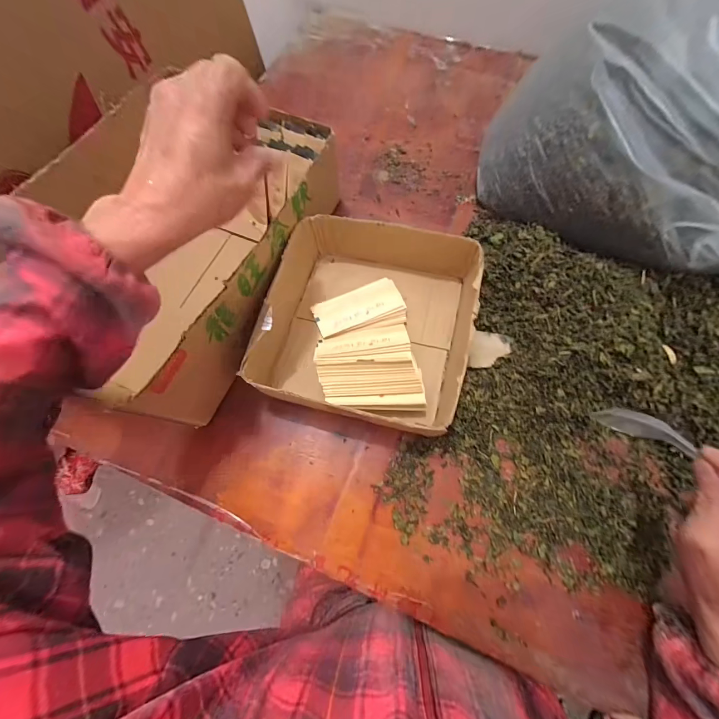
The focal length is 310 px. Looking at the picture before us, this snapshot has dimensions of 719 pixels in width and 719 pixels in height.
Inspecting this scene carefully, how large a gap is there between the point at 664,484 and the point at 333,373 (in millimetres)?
384

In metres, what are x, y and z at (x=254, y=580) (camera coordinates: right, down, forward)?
(-0.352, 0.741, 1.038)

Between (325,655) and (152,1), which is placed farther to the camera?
(152,1)

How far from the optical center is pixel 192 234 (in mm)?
224

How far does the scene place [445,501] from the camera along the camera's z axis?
0.346 metres

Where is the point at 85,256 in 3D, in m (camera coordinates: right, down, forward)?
(-0.156, -0.059, 0.176)

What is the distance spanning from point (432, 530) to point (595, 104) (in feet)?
1.553

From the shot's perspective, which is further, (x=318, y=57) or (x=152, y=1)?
(x=318, y=57)

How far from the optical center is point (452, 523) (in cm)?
33.9

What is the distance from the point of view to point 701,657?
24.7 centimetres

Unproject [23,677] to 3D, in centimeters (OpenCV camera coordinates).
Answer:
(-16.3, 15.4, 15.0)

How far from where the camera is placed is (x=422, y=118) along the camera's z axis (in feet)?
1.739

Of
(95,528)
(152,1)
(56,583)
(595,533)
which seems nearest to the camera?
(56,583)

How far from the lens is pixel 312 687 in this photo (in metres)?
0.229

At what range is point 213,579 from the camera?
3.380 feet

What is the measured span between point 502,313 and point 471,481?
20.0 cm

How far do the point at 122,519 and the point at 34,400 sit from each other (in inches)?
47.39

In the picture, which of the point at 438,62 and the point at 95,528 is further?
the point at 95,528

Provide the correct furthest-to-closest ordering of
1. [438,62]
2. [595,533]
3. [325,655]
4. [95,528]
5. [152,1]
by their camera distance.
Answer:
[95,528] → [438,62] → [152,1] → [595,533] → [325,655]

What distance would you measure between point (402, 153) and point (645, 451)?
1.756 ft

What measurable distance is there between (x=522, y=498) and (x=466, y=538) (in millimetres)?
77

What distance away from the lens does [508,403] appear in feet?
1.162

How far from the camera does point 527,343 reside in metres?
0.352
